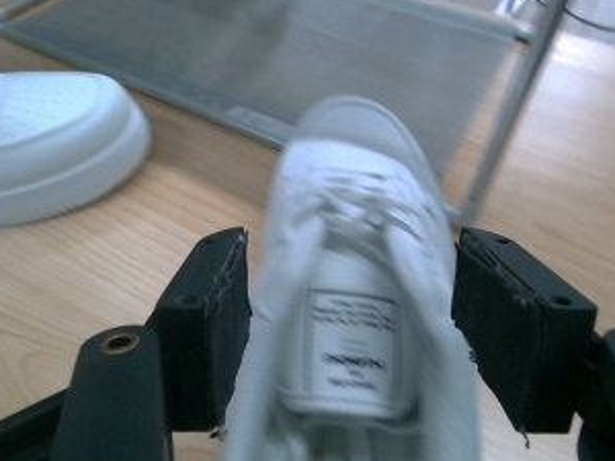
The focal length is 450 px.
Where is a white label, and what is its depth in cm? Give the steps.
Pixel: (351, 343)
Edges: (352, 294), (352, 400)
Apparent size = 400 − 294 = 106 px
True size ≈ 4.0 cm
Distance from the camera = focal length × true size ÷ apparent size = 450 × 4.0 ÷ 106 = 17.0 cm
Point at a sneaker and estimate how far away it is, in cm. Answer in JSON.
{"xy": [11, 146], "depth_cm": 25.5}
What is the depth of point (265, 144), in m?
0.34
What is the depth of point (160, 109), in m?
0.36
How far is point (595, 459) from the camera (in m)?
0.07
